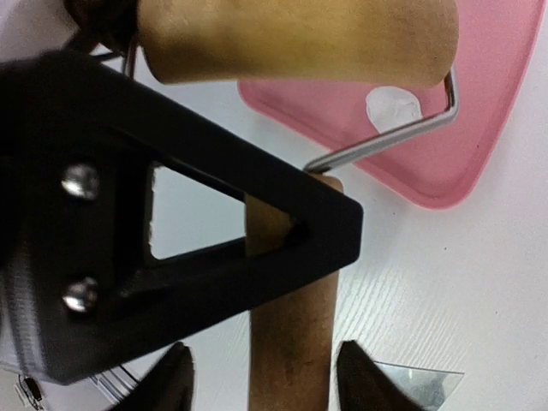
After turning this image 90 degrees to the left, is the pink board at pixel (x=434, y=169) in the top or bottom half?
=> Top.
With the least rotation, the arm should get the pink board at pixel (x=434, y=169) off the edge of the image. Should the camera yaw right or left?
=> Left.
